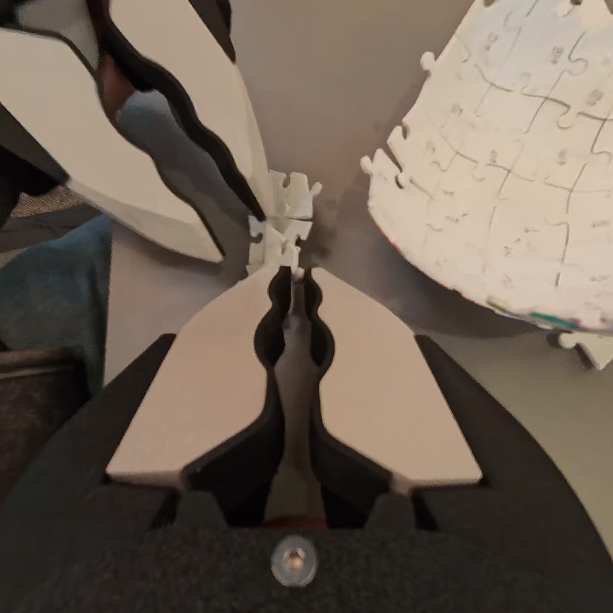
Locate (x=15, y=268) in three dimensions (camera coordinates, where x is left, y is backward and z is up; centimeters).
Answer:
(23.2, -29.2, 3.1)

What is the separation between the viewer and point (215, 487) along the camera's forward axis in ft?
0.215

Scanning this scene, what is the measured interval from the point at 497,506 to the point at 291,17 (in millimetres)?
257

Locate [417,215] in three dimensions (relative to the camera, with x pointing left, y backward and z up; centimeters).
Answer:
(-4.0, -13.7, 3.3)

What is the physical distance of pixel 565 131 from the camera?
0.148m

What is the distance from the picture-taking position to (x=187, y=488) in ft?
0.204

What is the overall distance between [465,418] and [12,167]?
21.0cm

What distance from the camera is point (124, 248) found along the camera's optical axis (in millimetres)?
188

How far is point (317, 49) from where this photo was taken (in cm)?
20.5

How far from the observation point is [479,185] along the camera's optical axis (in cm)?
15.0

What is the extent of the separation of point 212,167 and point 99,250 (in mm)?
168

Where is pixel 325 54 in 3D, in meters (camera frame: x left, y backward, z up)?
(-0.010, -0.203, 0.139)

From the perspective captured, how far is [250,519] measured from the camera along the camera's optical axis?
0.142 m

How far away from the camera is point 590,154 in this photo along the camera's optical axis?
0.146 meters

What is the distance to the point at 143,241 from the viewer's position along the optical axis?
18.8 cm
